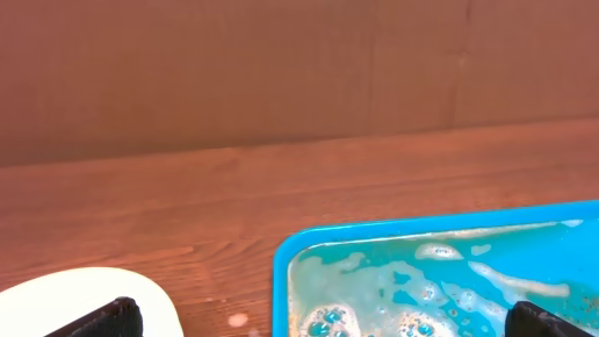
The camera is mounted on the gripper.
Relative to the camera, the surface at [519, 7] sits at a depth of 0.545 metres.
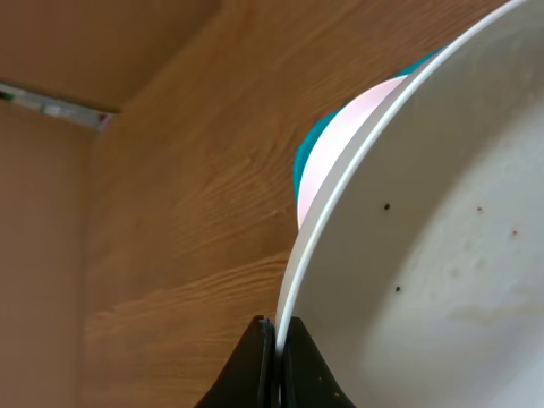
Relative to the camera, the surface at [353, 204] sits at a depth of 0.099 metres.
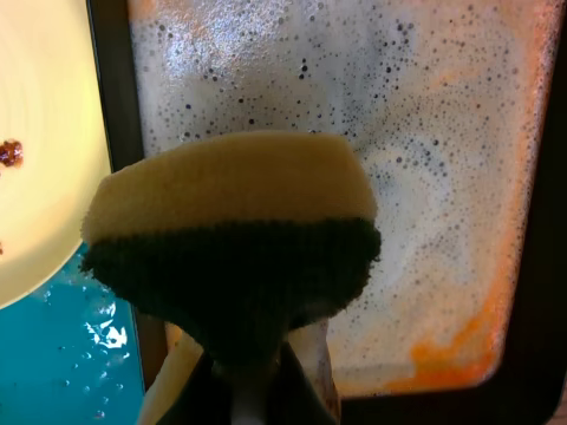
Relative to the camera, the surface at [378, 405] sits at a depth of 0.209 metres.
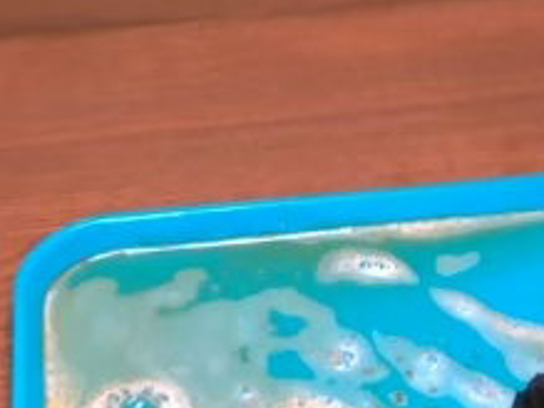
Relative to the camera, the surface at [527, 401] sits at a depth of 0.103 metres.
